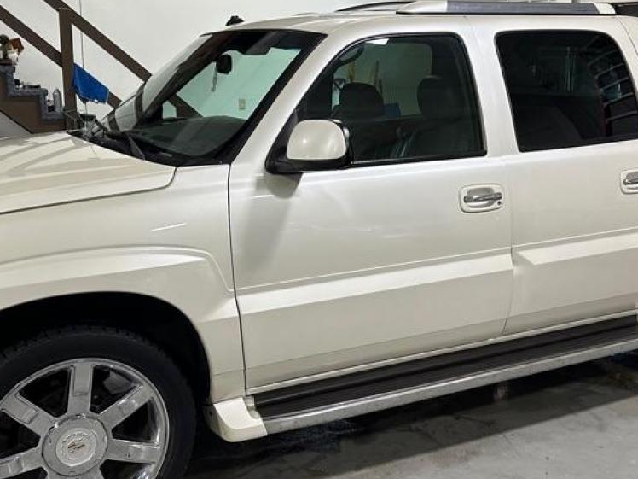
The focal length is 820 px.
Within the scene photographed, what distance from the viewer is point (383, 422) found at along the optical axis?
3753mm

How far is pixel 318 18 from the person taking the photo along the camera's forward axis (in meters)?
3.37

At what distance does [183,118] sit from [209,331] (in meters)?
0.91

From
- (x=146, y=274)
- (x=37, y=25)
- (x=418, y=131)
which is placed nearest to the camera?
(x=146, y=274)

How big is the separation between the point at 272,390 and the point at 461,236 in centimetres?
90

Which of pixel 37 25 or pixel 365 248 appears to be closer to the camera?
pixel 365 248

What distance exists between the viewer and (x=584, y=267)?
134 inches

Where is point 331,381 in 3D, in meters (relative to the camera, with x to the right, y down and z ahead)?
(0.05, 0.52, 3.08)

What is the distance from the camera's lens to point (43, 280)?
250cm

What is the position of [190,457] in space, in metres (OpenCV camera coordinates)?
(-0.47, 0.80, 3.08)

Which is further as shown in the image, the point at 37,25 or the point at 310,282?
the point at 37,25

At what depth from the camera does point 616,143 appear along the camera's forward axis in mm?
3447

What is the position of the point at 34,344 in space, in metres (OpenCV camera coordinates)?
(-0.86, 0.32, 2.58)

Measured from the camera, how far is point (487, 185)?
123 inches

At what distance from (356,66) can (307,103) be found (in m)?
0.28

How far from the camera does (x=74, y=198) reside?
2.58m

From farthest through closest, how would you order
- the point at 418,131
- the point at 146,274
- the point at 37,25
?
the point at 37,25 > the point at 418,131 > the point at 146,274

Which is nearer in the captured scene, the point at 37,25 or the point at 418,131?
the point at 418,131

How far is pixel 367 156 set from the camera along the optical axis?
9.77 ft

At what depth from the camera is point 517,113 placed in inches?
127

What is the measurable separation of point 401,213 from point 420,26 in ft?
2.48

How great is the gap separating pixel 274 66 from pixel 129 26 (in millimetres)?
6275

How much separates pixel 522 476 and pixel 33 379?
187cm
